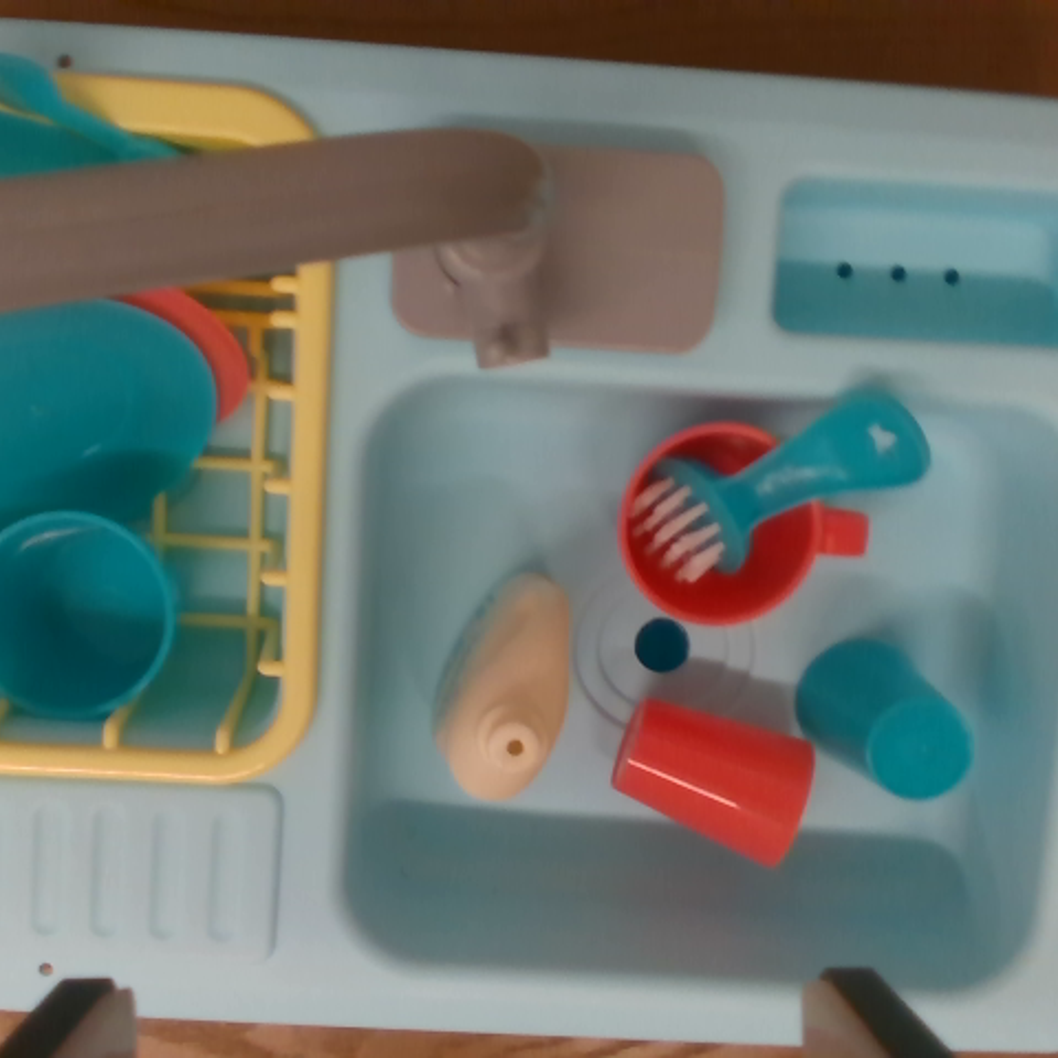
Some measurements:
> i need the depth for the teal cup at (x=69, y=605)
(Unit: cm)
approx. 41.6 centimeters
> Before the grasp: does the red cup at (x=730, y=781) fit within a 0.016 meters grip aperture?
no
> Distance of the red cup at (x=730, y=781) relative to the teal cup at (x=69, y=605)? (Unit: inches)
approx. 8.2 inches
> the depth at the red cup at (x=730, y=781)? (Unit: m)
approx. 0.405 meters
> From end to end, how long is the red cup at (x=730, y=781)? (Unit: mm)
approx. 57 millimeters
